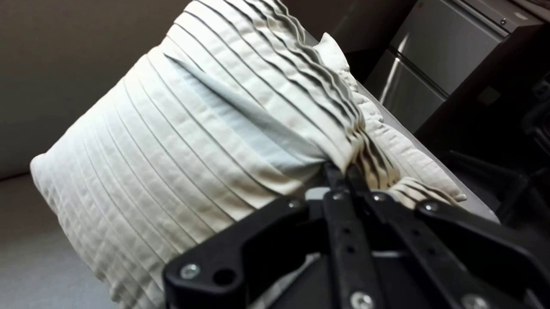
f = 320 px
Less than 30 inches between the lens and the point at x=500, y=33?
No.
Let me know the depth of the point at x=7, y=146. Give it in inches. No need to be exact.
19 inches.
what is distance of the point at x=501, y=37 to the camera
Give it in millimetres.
1196 millimetres.
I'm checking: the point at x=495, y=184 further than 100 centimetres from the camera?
Yes.
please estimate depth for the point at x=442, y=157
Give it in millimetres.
1600 millimetres.
